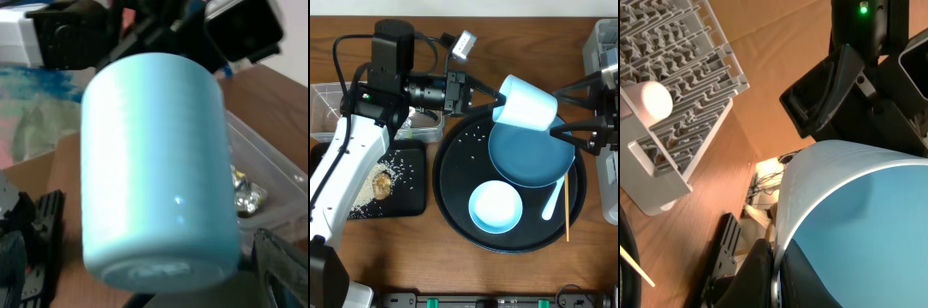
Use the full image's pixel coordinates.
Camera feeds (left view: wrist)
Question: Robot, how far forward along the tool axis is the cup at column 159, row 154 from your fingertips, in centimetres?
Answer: 1.7 cm.

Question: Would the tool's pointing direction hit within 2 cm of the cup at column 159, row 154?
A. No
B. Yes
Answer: A. No

